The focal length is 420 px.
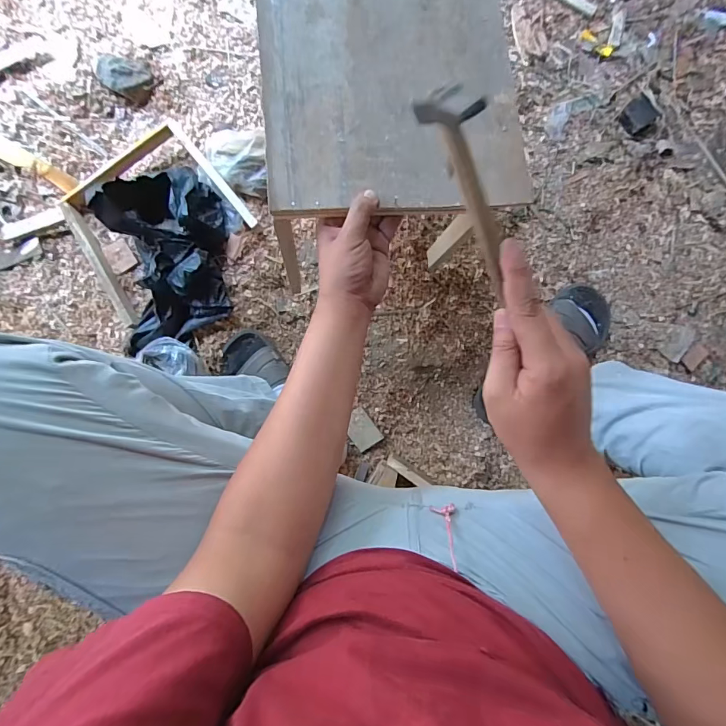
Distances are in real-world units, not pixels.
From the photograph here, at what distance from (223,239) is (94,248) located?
230 mm

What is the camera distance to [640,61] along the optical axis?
81.4 centimetres

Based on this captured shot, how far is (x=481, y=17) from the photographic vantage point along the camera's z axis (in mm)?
486

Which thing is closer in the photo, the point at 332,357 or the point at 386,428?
the point at 332,357

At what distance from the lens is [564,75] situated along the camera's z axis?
79.7cm

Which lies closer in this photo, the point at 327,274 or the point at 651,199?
the point at 327,274

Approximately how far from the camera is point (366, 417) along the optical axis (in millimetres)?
753

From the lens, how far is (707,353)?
0.744 meters

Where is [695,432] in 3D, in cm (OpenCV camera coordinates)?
(36.0, 7.5, 45.2)

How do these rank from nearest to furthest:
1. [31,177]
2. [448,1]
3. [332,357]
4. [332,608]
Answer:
[332,608] → [332,357] → [448,1] → [31,177]

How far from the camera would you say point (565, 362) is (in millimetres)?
290

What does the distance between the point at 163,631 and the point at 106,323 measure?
26.79 inches

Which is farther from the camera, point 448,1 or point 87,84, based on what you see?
point 87,84

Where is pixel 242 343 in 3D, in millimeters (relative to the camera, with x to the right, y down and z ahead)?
(-211, -34, 729)

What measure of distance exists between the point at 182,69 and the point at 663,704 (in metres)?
1.109

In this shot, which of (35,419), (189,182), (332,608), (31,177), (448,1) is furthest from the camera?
(31,177)

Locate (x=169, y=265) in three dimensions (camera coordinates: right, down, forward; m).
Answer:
(-0.316, -0.159, 0.682)

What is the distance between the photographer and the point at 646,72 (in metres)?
0.812

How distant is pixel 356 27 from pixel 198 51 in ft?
1.673

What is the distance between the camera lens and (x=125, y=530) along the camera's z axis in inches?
13.43

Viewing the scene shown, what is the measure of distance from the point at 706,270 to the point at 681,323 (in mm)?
117

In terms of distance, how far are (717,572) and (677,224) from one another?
2.277 ft

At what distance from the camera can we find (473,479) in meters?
0.718
